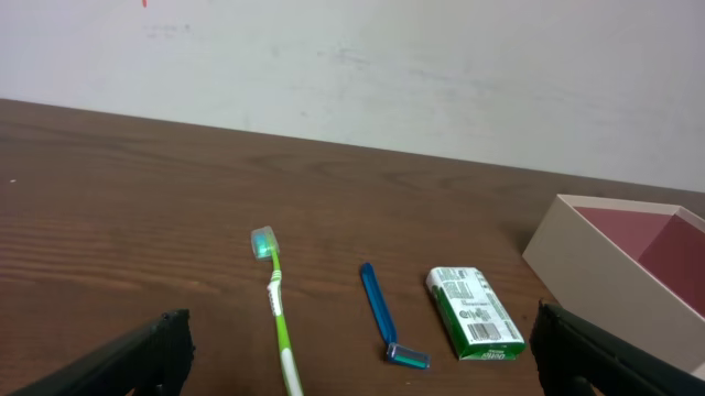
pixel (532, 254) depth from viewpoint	16.6 inches
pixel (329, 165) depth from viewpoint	21.4 inches
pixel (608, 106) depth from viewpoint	25.3 inches
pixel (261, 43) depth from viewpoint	20.3 inches
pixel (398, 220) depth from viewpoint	17.9 inches
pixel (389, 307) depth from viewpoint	12.9 inches
